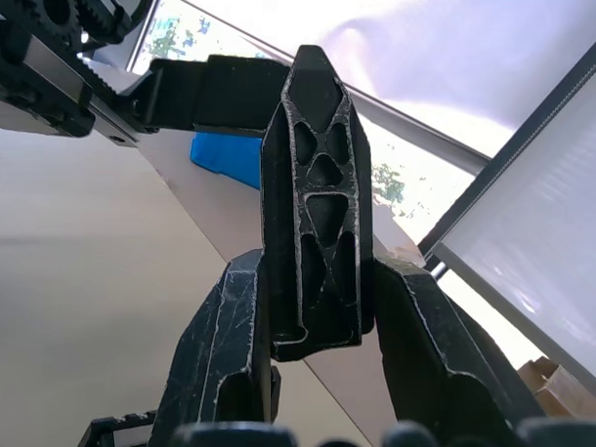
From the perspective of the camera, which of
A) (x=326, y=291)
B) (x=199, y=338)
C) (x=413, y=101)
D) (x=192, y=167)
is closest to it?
(x=199, y=338)

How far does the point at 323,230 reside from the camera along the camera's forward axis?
3.45 inches

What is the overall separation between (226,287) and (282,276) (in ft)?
0.06

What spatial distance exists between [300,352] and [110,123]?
0.376ft

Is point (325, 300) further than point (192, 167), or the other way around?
point (192, 167)

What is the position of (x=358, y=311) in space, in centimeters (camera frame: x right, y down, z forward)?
(1.4, 2.0, 8.7)

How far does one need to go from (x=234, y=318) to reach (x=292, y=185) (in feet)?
0.11

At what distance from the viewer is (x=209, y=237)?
0.41m

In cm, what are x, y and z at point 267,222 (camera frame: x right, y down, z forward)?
(-0.7, 0.0, 9.1)

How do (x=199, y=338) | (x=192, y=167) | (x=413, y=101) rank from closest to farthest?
(x=199, y=338), (x=192, y=167), (x=413, y=101)

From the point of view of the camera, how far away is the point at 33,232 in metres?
0.29

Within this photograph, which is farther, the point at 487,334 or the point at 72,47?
the point at 72,47

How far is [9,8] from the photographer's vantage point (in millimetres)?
102

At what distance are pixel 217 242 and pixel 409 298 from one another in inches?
14.03

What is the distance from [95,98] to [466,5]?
94.3 centimetres

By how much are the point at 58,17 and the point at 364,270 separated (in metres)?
0.12

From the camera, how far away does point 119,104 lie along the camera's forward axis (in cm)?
14.3

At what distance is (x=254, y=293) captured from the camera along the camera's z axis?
7.2cm

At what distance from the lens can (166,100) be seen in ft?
0.47

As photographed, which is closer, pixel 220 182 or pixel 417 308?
pixel 417 308

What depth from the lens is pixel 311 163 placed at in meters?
0.09

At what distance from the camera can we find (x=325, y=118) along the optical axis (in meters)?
0.09

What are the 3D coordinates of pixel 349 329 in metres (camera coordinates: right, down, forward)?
(0.012, 0.024, 0.087)
